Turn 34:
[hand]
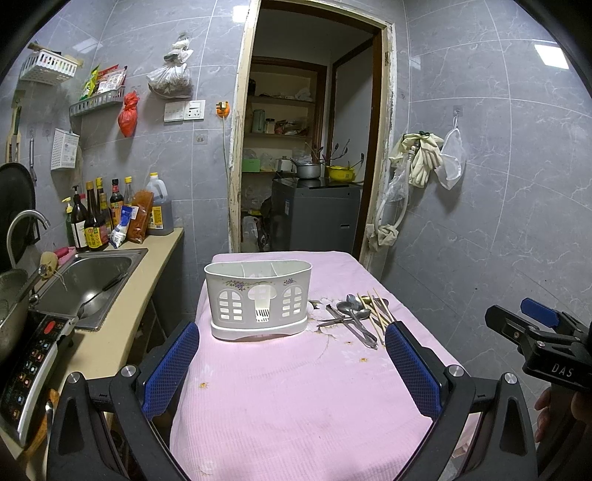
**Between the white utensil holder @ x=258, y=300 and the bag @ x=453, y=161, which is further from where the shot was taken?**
The bag.

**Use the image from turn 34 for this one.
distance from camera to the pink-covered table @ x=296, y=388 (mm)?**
307 mm.

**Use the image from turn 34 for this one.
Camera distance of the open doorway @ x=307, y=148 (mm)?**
2095 mm.

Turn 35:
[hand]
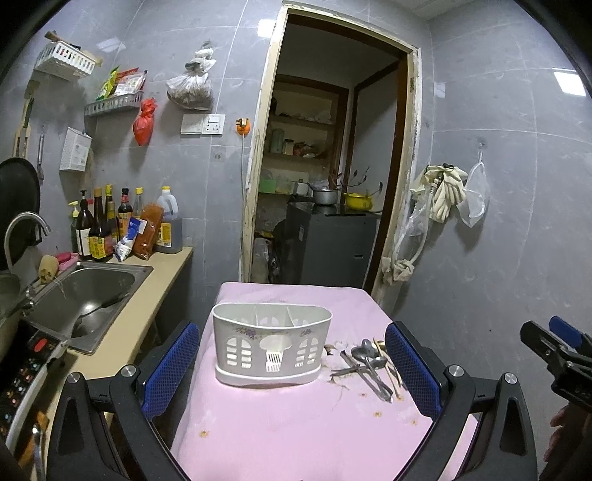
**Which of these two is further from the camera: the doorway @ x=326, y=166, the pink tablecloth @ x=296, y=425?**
The doorway.

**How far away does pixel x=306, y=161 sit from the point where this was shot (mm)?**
2122 mm.

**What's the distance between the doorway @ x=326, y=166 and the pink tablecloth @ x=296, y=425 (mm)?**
2244 mm.

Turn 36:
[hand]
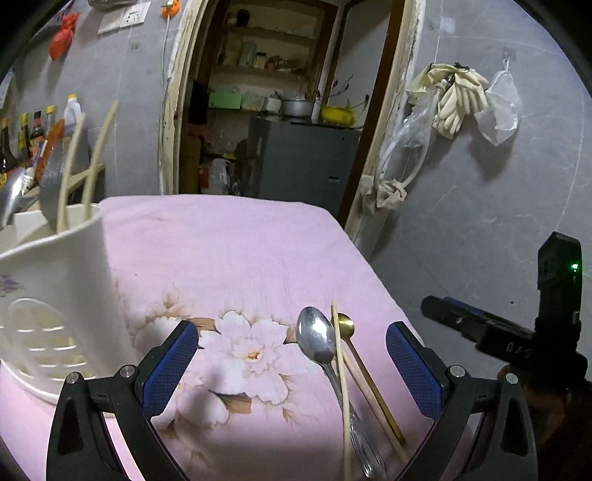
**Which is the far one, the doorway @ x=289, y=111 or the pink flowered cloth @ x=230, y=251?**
The doorway.

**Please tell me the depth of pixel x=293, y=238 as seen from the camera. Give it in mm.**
337 mm.

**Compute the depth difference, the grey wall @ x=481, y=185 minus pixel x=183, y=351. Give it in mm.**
363 mm.

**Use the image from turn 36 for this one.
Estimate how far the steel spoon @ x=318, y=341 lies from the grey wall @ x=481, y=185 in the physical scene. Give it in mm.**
637 mm.

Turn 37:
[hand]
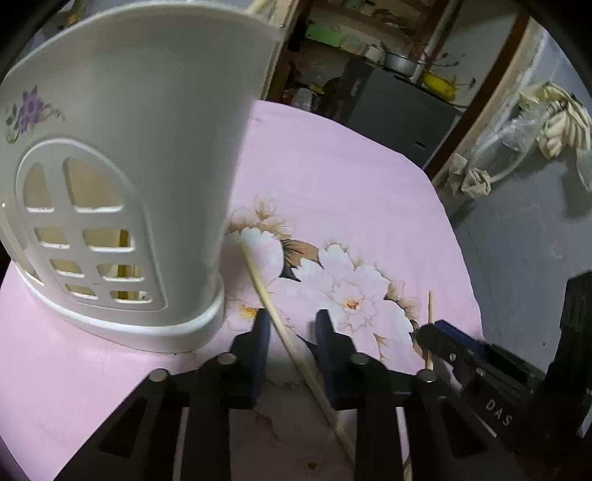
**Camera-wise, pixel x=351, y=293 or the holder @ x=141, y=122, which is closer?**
The holder @ x=141, y=122.

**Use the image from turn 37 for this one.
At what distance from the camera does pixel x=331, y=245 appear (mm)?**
176 mm.

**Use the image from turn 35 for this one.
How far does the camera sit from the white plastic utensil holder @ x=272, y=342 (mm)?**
319 mm.

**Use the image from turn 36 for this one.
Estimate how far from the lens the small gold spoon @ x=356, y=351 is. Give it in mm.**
198 mm.

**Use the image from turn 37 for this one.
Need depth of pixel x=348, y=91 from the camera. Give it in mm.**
884 mm.

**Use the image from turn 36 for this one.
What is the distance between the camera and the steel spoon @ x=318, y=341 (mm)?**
190 mm.

